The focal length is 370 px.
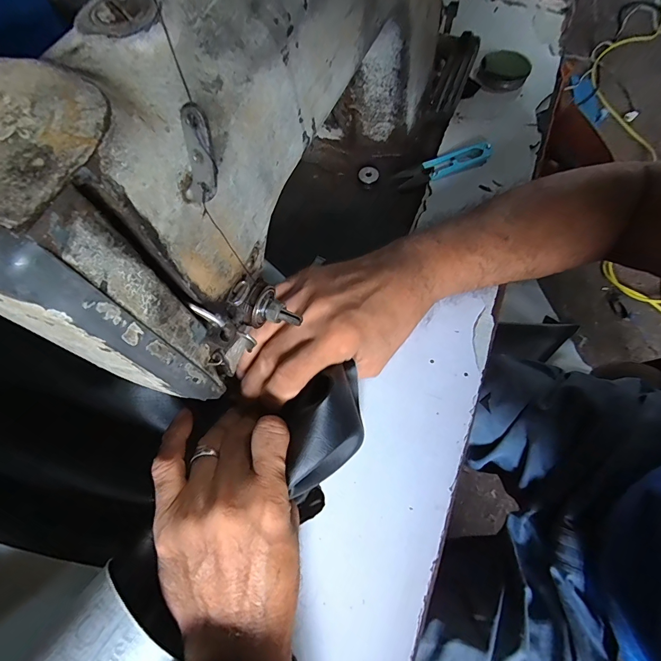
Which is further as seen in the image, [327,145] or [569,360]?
[569,360]

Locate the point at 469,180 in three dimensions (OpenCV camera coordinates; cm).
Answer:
(13.9, -15.0, 36.6)

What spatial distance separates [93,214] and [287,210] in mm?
315

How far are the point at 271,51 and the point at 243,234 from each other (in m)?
0.067

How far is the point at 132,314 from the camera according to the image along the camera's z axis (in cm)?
11.1

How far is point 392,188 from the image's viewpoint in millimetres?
370

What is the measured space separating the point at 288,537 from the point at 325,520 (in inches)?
2.24

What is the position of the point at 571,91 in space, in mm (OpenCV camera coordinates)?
(935, -926, 1420)

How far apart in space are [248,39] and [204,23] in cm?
1.4

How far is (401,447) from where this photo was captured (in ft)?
0.915

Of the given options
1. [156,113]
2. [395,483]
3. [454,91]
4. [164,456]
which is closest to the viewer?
[156,113]

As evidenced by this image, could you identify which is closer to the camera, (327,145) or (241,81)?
(241,81)

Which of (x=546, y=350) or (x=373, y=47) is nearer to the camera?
(x=373, y=47)

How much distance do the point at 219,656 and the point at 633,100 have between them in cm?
199.7

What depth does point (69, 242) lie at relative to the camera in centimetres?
8.4

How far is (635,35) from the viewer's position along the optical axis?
1502 millimetres

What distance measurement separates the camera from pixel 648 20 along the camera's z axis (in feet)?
5.105

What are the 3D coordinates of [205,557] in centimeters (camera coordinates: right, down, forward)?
(-6.7, 12.2, 19.6)

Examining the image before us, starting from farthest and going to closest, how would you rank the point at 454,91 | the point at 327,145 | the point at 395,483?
the point at 327,145
the point at 454,91
the point at 395,483

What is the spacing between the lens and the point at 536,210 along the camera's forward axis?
287 millimetres

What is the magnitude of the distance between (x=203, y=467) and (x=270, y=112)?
19.5cm

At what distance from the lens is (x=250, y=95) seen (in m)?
0.127

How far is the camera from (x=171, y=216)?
11.2 centimetres
